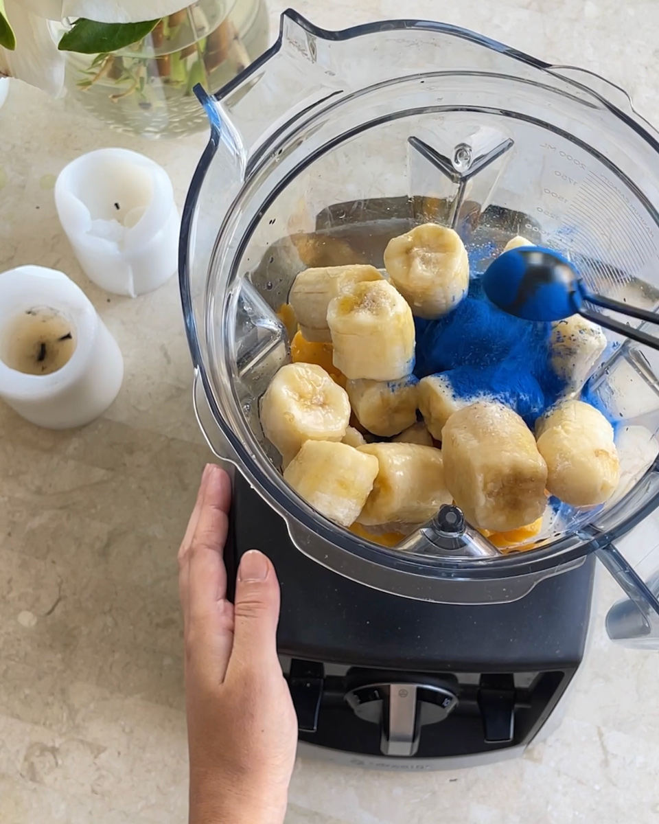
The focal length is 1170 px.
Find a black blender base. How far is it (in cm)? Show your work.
Position in the image: (413, 656)
Endpoints: (230, 579), (561, 695)
Apparent size = sqrt((561 - 230)**2 + (695 - 579)**2) = 351 px
Physical size ~ 18.7 cm
Depth = focal length * physical size / apparent size = 1170 * 18.7 / 351 = 62.3 cm
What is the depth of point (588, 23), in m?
0.873
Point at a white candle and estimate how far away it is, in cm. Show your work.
Position in the image: (119, 219)
Endpoints: (91, 152), (149, 290)
Apparent size = sqrt((149 - 91)**2 + (290 - 152)**2) = 150 px
Physical size ~ 9.8 cm
Depth = focal length * physical size / apparent size = 1170 * 9.8 / 150 = 76.4 cm
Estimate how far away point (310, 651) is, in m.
0.612
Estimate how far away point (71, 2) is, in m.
0.571
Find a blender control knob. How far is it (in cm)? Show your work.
Position in the image: (401, 712)
Endpoints: (354, 713), (452, 708)
Apparent size = sqrt((452 - 354)**2 + (713 - 708)**2) = 98 px
Physical size ~ 5.5 cm
Depth = focal length * physical size / apparent size = 1170 * 5.5 / 98 = 65.7 cm
